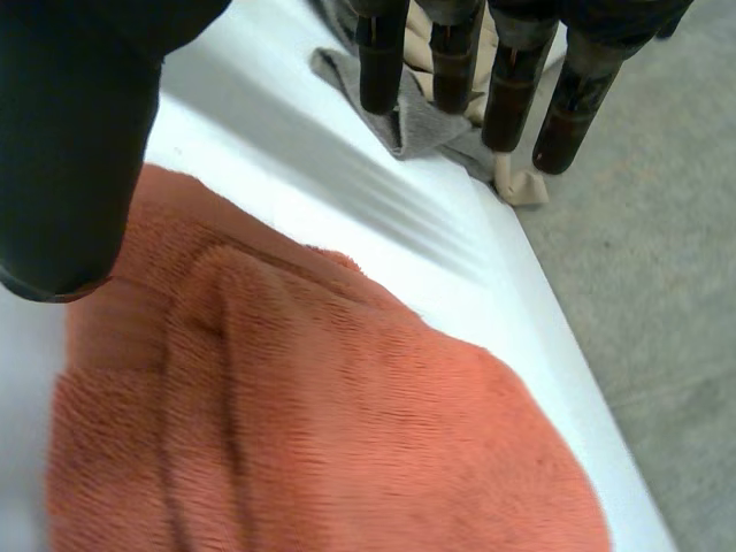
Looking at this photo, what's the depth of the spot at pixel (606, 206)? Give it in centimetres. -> Somewhere near 68.3 cm.
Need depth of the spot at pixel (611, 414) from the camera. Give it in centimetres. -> 59.7 cm, roughly.
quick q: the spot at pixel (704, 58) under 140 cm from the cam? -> yes
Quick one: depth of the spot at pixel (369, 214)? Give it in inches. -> Its depth is about 14.2 in.
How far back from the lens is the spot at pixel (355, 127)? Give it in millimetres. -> Maybe 430 mm.
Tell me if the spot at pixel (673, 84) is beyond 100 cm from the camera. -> no
